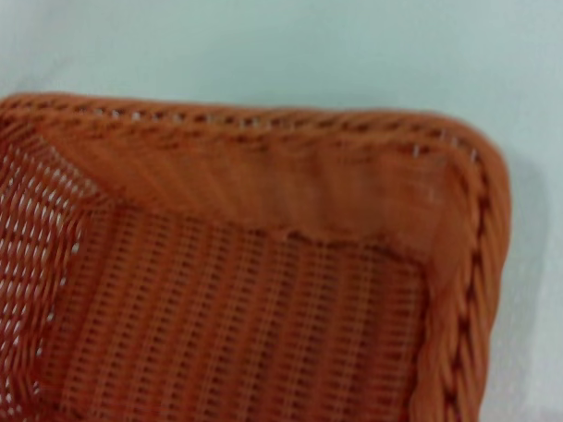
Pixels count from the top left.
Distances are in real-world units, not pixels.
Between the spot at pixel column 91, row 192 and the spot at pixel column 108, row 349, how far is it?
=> Roughly 9.4 cm.
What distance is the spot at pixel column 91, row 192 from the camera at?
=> Roughly 34.4 cm.
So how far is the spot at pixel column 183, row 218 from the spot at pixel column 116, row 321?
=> Roughly 7.1 cm.
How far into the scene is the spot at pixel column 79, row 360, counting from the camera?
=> Roughly 32.7 cm.
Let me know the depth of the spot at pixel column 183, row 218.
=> Roughly 33.6 cm.
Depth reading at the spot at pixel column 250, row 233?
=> Roughly 32.1 cm.
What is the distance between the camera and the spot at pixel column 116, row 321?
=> Roughly 32.8 cm.
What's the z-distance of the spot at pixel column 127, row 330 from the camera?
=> Roughly 32.4 cm.
